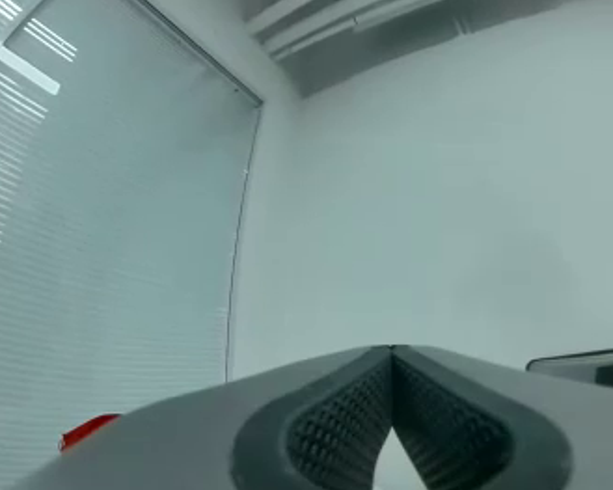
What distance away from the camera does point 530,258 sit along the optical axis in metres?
0.749

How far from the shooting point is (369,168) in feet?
4.048

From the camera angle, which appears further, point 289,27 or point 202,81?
point 289,27

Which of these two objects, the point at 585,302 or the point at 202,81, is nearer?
the point at 585,302

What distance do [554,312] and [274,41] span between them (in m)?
1.876

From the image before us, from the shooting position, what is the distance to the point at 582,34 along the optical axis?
661mm

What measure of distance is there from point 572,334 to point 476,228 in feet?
1.628

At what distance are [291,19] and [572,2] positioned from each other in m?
1.606

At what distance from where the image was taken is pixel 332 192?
133.7 cm

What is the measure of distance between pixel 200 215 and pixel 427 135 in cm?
102.0

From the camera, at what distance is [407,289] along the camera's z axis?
100.9 centimetres

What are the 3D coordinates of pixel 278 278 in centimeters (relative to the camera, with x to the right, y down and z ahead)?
(-13.6, 16.2, 139.8)

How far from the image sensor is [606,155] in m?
0.601

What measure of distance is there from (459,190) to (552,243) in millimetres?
400

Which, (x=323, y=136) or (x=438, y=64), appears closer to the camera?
(x=438, y=64)

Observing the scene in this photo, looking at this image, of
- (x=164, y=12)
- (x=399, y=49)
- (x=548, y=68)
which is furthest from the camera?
(x=399, y=49)

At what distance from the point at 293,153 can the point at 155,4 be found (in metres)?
1.011

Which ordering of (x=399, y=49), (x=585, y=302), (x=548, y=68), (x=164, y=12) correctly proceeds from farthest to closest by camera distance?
(x=399, y=49) → (x=164, y=12) → (x=548, y=68) → (x=585, y=302)

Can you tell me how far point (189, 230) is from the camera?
1099 mm

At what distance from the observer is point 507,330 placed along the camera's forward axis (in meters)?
0.756

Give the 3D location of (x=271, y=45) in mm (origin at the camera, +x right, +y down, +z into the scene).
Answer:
(-264, -1145, 1433)

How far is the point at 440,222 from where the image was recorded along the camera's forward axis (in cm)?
97.6

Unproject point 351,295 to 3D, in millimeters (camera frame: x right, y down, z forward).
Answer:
(178, 210, 1153)
